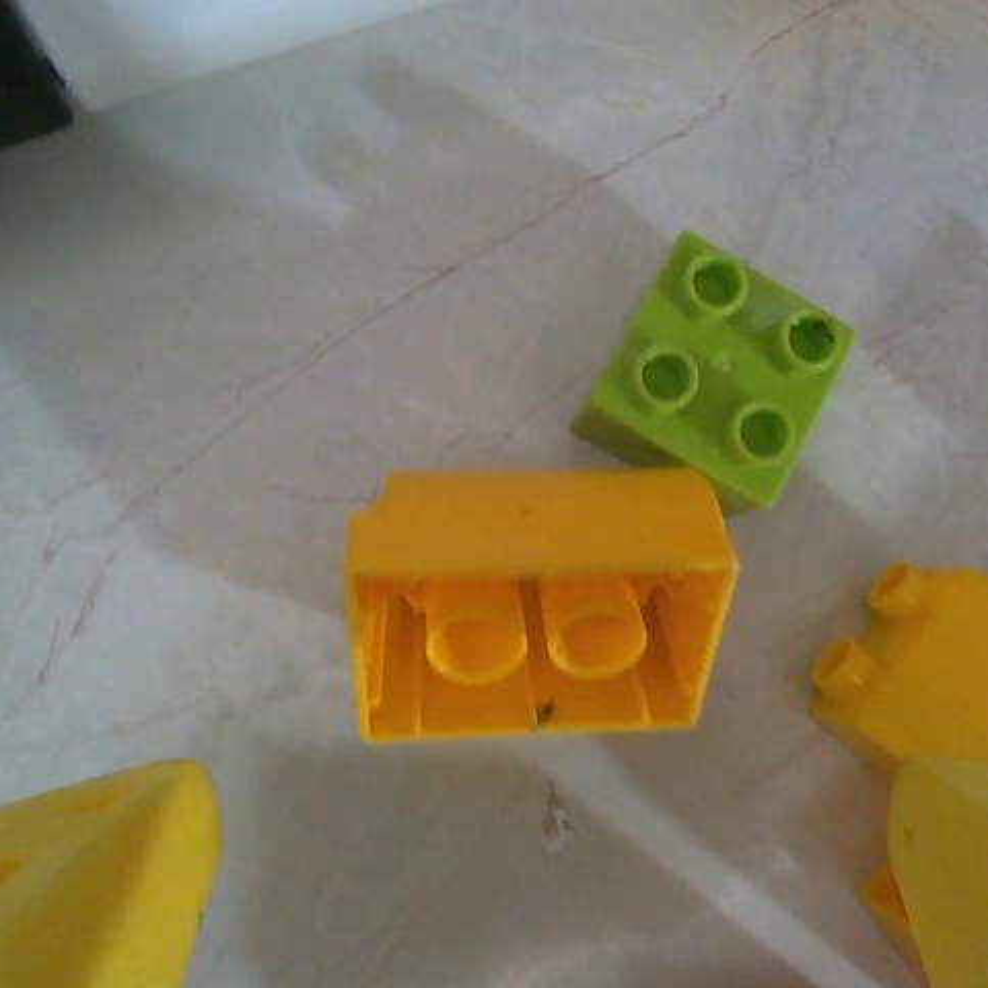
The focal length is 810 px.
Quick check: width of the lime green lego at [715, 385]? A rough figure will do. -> 3 cm
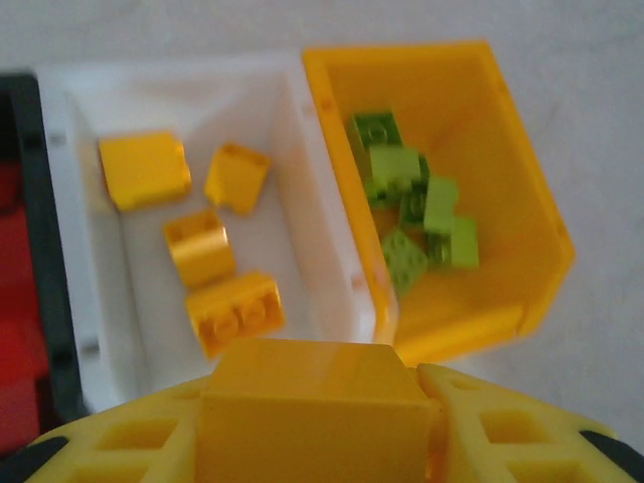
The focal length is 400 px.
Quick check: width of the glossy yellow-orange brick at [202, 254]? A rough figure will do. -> 3 cm
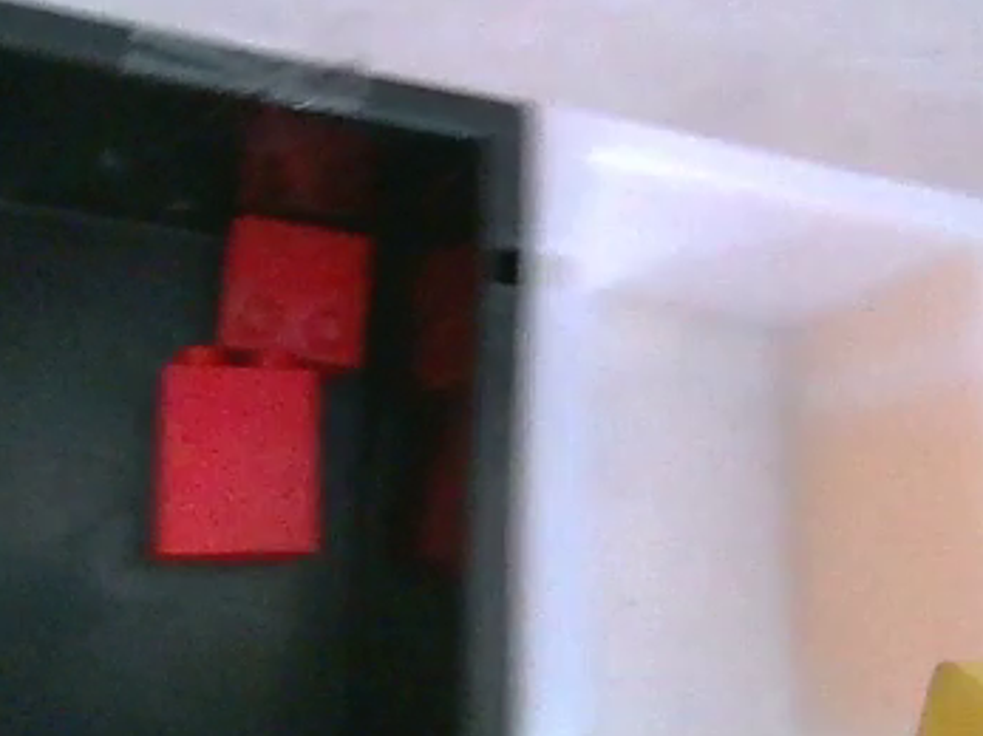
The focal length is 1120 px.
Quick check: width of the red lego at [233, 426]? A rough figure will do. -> 3 cm
